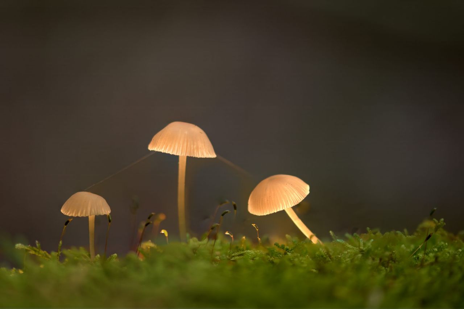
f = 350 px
The mushroom stem located at (182, 196) from the mushroom located at (182, 148), distance? (in m) Answer: 0.021 m.
Which of the mushroom stem located at (182, 196) or the spot at (312, 96) is the shorter distance from the camera? Answer: The mushroom stem located at (182, 196).
Say which is more distant from the camera: the mushroom located at (182, 148) or the spot at (310, 210). Answer: The spot at (310, 210).
How far away from the viewer does the spot at (214, 11) sit? (in m) Answer: 0.155 m.
Give me the depth of the spot at (222, 119). (in m) Answer: 0.155 m.
